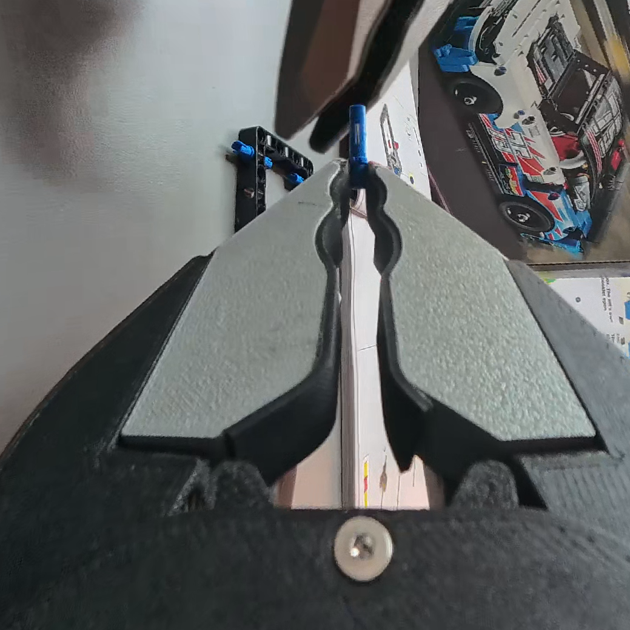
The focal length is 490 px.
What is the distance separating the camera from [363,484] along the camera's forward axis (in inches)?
12.33

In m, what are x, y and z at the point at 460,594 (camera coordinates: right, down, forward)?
(0.014, 0.026, 0.052)

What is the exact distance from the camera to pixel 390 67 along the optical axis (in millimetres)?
131

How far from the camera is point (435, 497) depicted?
47.5 cm

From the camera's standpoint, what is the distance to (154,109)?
14.6cm

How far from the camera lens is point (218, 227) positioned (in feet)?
0.589

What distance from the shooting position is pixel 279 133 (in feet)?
0.445

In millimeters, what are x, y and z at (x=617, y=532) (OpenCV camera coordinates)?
(34, 24, 58)

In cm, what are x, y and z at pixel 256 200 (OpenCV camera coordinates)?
(-2.2, -4.6, 18.6)

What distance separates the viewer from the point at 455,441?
70 millimetres

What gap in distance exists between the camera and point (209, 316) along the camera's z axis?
86 millimetres

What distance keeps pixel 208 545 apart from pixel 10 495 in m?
0.027

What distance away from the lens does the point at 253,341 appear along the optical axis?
0.268 ft
